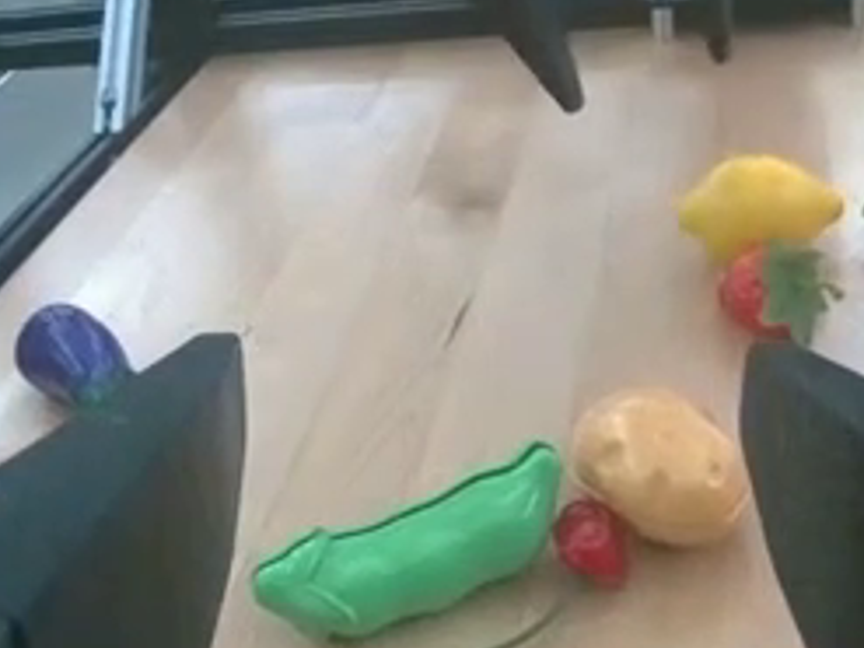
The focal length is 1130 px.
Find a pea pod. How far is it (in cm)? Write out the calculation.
Pixel: (355, 579)
Opposite edges: (273, 611), (559, 498)
Span in the image = √((559 − 273)² + (611 − 498)²) = 308 px
Real span ≈ 8.7 cm
Depth = focal length × real span / span in the image = 1130 × 8.7 / 308 = 31.9 cm
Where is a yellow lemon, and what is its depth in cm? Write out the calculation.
Pixel: (760, 201)
Opposite edges: (680, 221), (830, 187)
Span in the image = √((830 − 680)² + (221 − 187)²) = 154 px
Real span ≈ 5.6 cm
Depth = focal length × real span / span in the image = 1130 × 5.6 / 154 = 41.1 cm
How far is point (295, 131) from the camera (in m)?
0.638
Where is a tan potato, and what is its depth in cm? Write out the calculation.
Pixel: (659, 467)
Opposite edges: (593, 409), (731, 522)
Span in the image = √((731 − 593)² + (522 − 409)²) = 178 px
Real span ≈ 5.1 cm
Depth = focal length × real span / span in the image = 1130 × 5.1 / 178 = 32.4 cm
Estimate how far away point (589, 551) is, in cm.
31.7
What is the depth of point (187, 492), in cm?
8.5
